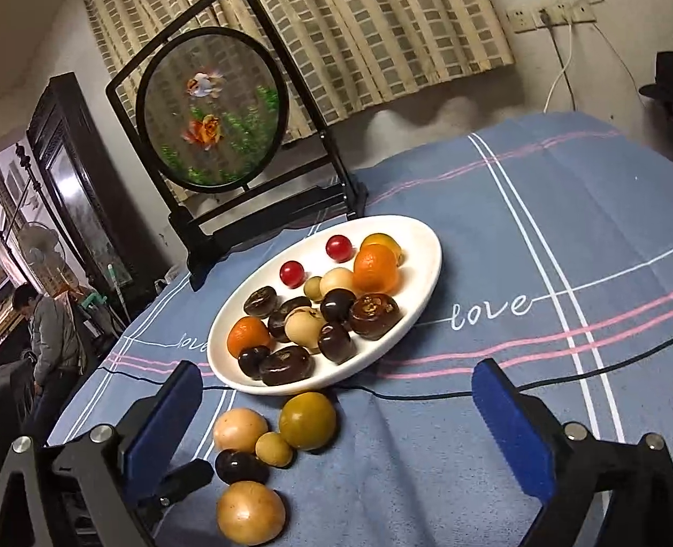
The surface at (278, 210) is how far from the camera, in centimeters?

56.4 cm

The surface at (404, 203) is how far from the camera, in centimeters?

44.6 cm

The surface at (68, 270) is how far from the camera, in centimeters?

173.9 cm

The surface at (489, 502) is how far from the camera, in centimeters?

12.1 cm

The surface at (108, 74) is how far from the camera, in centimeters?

101.6 cm

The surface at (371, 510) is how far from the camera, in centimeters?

14.8 cm

